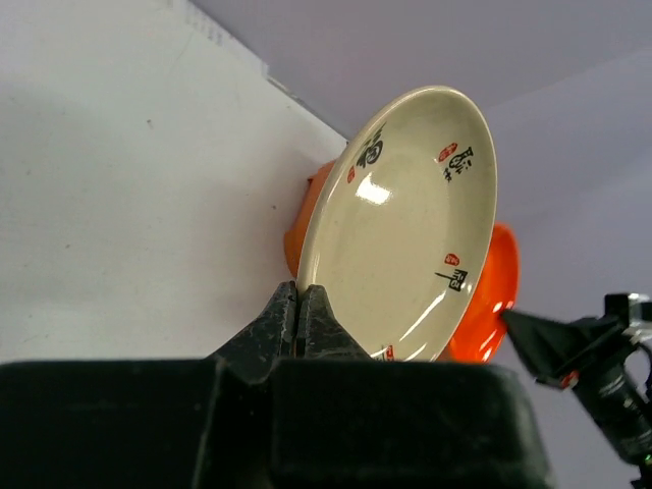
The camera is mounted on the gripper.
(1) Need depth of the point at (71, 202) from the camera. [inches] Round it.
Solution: Roughly 13in
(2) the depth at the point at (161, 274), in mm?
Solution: Roughly 389mm
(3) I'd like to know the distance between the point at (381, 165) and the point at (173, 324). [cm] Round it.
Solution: Roughly 29cm
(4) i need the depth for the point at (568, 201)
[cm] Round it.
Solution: Roughly 77cm
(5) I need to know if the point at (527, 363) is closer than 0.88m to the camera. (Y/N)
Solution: Y
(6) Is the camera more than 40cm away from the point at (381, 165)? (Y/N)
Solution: N
